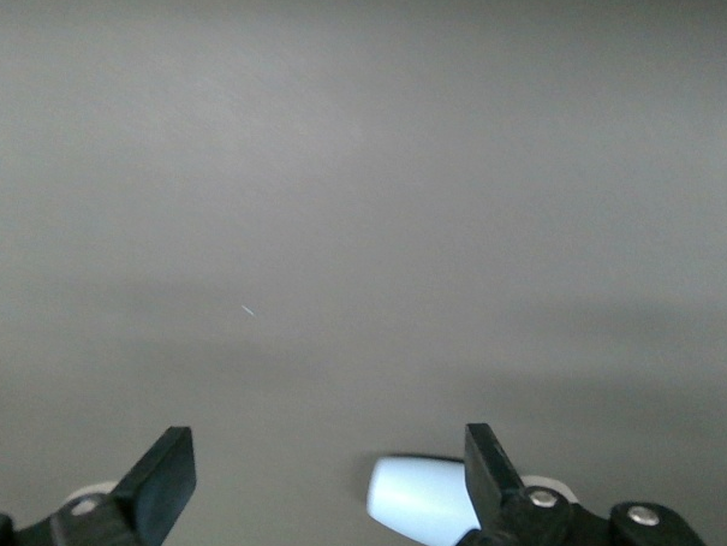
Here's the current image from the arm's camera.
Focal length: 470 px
Depth of the spot at <657, 83> from the viewer, in centimetres? Round it. Tell me briefly. Its depth is about 37 cm.
How far does the spot at <264, 505> lie from the point of view of this shot, in centimetres? Round it. Tell me briefly. Its depth is about 50 cm.
Compute the depth of the spot at <237, 446> in camera coordinates. Report lengths in centimetres. Round it. Tell me briefly. Around 49 cm.
What's the camera depth reading for the spot at <117, 85>, in centimetres? Round it. Tell me briefly. 45 cm, roughly.
From this vantage point, how far off is the spot at <407, 532>, in centimetres? Round it. Tell me briefly. Depth: 44 cm.
What depth would a depth sensor at the camera report for the spot at <544, 356>, in centimetres? Round it. Tell me briefly. Approximately 42 cm.
what depth is the spot at <66, 399> at
Report lengths in centimetres. Round it. Tell me briefly. The camera is 52 cm from the spot at <66, 399>.
